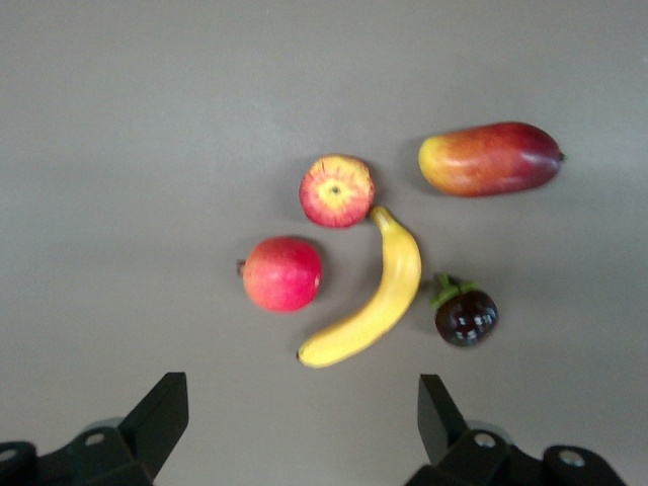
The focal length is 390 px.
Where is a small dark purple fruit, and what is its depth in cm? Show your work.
Location: (467, 313)
Endpoints: (432, 305), (496, 322)
Size in pixels = √((496 − 432)² + (322 − 305)²) = 66 px
True size ≈ 6.2 cm
Depth = focal length × true size / size in pixels = 390 × 6.2 / 66 = 36.6 cm
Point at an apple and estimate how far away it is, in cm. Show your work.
Location: (336, 189)
Endpoints: (300, 183), (373, 198)
Size in pixels = √((373 − 300)² + (198 − 183)²) = 75 px
True size ≈ 6.7 cm
Depth = focal length × true size / size in pixels = 390 × 6.7 / 75 = 34.8 cm
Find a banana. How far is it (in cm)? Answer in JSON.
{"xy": [356, 331], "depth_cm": 40.6}
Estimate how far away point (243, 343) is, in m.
0.472
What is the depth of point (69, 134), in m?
0.449
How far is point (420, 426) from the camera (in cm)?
14.8
